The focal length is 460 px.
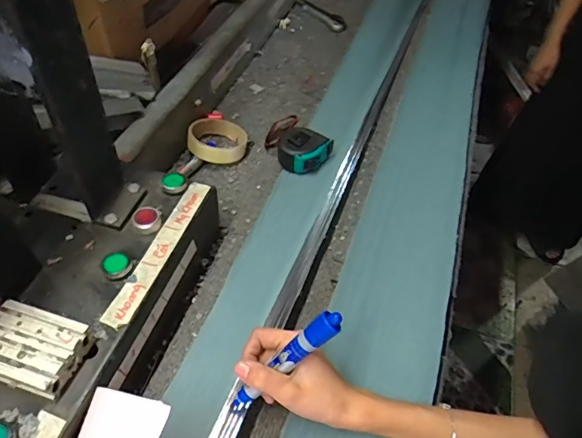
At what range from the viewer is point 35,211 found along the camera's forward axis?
1.660 ft

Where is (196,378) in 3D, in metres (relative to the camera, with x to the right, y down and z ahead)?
(-0.095, 0.160, 0.461)

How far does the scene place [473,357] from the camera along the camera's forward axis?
1.62 m

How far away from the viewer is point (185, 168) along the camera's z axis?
663mm

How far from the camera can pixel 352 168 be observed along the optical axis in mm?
668

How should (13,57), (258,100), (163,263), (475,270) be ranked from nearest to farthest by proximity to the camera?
(13,57) → (163,263) → (258,100) → (475,270)

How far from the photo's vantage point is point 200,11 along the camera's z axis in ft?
2.93

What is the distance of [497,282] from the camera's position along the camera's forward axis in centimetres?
185.4

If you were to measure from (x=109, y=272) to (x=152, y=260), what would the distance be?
1.67 inches

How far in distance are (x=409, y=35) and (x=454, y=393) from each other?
3.738ft

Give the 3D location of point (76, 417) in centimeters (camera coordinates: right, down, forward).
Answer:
(-16.9, 15.6, 36.4)

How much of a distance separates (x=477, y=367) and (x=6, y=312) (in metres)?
1.57

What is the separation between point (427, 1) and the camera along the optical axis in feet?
3.56

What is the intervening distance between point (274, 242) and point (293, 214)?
5.1cm

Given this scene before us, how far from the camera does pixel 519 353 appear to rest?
160.9 cm

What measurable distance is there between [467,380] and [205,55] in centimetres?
137.1

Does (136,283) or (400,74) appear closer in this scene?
(136,283)

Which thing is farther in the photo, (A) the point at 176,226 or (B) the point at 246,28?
(B) the point at 246,28

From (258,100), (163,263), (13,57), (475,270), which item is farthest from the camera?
(475,270)

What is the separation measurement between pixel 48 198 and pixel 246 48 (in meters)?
0.51

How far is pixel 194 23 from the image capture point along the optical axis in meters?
0.85

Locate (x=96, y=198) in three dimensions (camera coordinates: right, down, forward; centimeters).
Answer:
(-20.1, -2.1, 47.6)

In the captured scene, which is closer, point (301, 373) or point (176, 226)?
point (301, 373)
